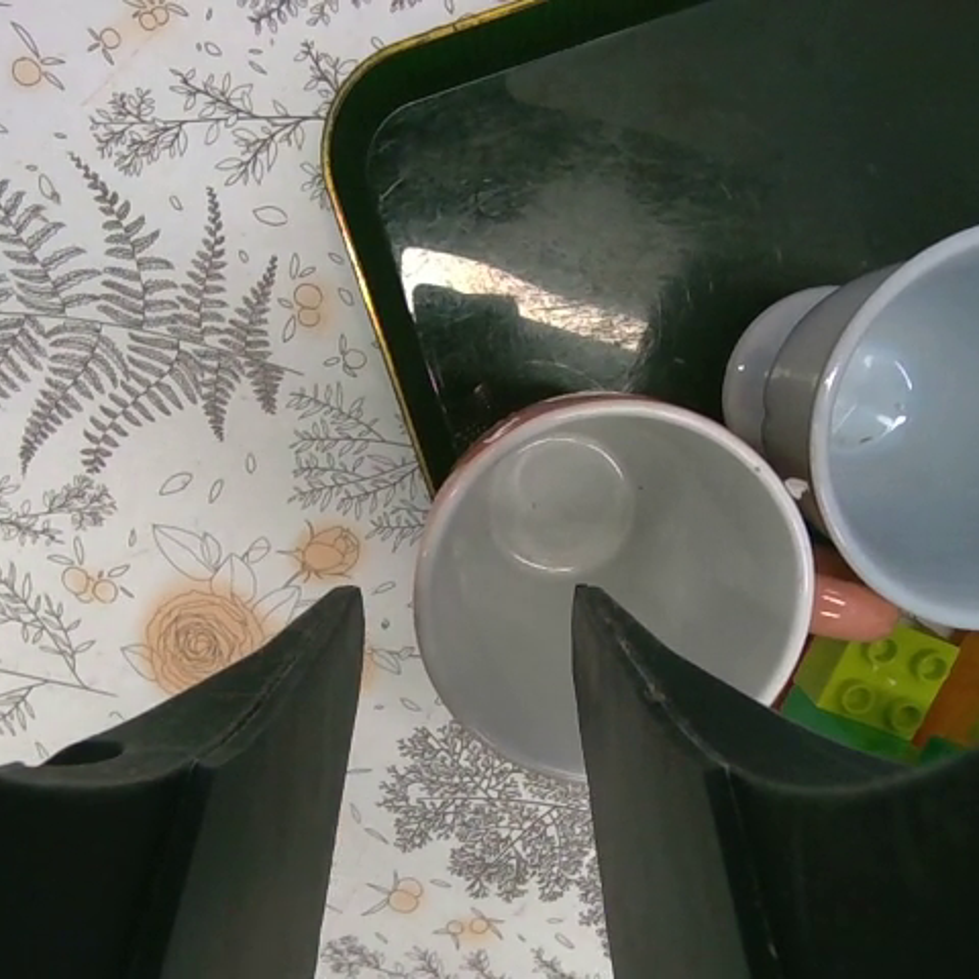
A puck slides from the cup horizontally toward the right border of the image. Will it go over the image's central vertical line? No
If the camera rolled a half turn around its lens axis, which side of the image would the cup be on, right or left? Left
